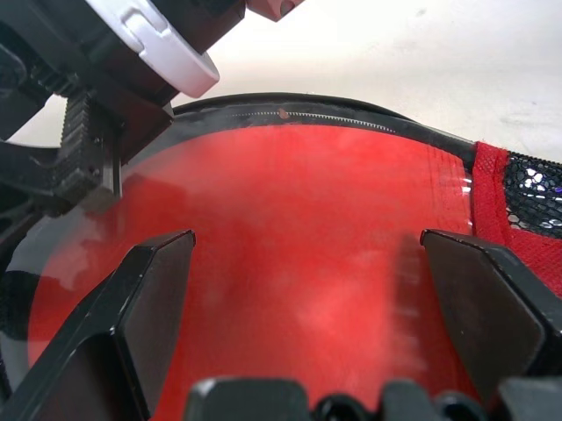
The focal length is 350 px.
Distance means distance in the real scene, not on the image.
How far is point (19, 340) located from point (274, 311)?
0.246 feet

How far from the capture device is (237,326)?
0.098m

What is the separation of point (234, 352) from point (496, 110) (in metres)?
0.155

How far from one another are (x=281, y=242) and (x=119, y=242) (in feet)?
0.179

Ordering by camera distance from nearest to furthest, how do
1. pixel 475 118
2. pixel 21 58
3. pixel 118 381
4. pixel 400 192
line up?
1. pixel 118 381
2. pixel 21 58
3. pixel 400 192
4. pixel 475 118

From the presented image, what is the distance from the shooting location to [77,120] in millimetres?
83

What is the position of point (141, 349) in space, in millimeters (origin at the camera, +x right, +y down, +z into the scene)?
(-26, 26, 65)

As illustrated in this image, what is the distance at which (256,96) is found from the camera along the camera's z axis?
156 millimetres

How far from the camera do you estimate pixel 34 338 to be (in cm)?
9.9

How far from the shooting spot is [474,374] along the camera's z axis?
7.7 centimetres

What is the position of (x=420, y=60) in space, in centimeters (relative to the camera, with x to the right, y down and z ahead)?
(7.7, -8.5, 18.8)

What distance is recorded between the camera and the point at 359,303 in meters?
0.099

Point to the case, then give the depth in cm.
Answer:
(299,262), 10.7 cm

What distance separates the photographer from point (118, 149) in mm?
93

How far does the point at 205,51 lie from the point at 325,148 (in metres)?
0.058

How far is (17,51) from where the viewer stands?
0.082 m

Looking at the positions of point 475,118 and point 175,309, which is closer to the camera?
point 175,309
